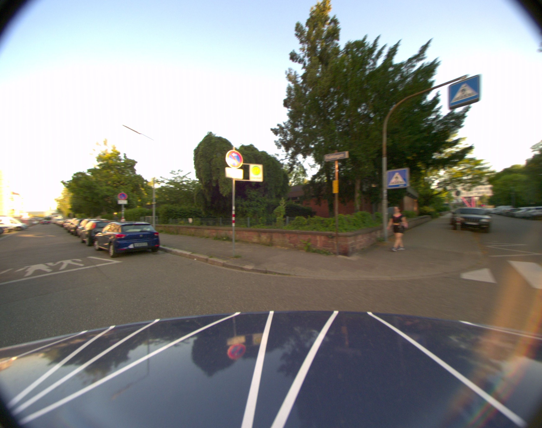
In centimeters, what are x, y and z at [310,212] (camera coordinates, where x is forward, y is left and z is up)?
(2058, -420, 40)

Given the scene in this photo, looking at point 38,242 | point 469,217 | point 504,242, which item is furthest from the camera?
point 38,242

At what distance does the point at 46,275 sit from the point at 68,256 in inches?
138

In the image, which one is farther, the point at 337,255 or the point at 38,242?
the point at 38,242

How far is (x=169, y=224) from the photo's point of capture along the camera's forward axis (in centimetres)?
1681

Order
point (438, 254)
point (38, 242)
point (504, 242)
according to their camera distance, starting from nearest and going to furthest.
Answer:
1. point (438, 254)
2. point (504, 242)
3. point (38, 242)

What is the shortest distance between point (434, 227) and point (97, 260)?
22.7 metres

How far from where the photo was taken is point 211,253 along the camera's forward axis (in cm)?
794

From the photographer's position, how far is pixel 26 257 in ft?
29.1

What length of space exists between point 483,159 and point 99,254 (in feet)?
158

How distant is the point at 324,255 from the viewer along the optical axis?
6539mm

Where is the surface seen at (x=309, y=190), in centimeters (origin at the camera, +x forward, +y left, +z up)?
(1437, -282, 190)

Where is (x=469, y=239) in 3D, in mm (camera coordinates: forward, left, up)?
(10097, -10486, -1248)

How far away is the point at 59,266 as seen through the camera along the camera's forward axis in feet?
22.7

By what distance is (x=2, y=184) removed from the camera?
156 ft

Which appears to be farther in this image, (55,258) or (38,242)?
(38,242)

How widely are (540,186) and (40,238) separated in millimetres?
71832

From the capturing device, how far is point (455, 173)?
2746cm

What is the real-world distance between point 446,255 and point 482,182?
32.0 metres

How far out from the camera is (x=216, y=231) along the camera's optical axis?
1085 centimetres

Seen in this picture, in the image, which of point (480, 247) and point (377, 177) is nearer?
point (480, 247)

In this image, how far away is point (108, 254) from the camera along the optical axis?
29.2 ft

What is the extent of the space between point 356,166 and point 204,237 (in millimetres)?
10391
